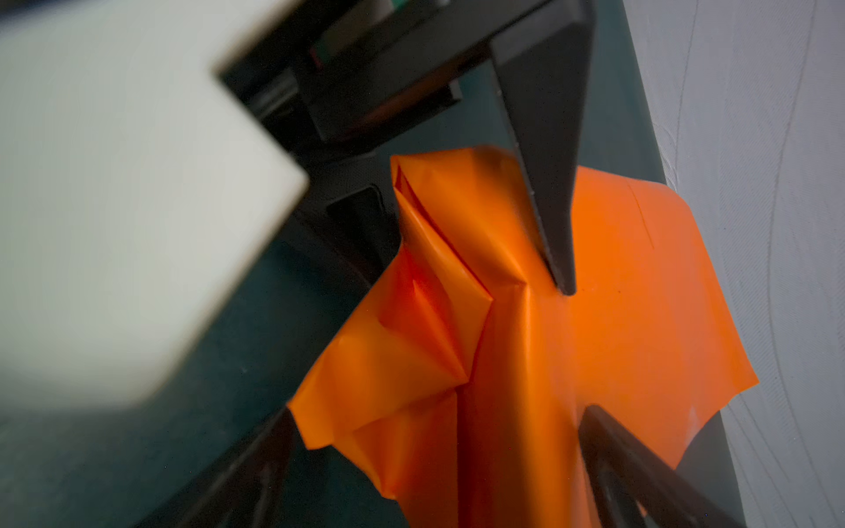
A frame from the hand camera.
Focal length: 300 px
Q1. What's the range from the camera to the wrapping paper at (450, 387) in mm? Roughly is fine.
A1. 102

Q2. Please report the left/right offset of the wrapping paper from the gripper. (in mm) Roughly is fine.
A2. 7 to the right

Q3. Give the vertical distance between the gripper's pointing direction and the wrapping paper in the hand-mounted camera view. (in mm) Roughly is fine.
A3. 5 up

